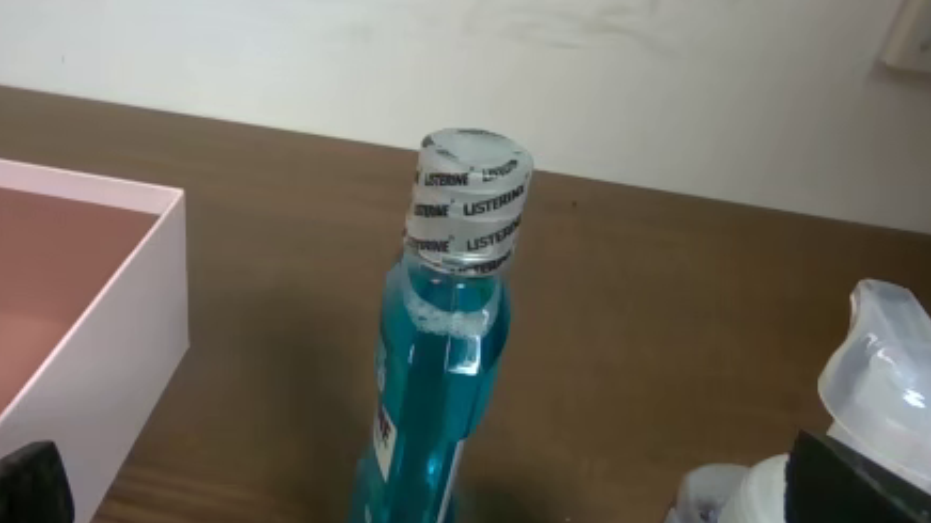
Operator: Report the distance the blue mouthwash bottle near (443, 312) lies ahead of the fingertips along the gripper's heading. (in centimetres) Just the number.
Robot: 8.8
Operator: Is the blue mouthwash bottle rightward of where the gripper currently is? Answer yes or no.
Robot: yes
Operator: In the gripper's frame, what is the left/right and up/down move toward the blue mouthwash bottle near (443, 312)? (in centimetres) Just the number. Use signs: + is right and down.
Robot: (1.1, 2.7)
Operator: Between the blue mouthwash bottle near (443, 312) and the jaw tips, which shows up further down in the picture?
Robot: the jaw tips
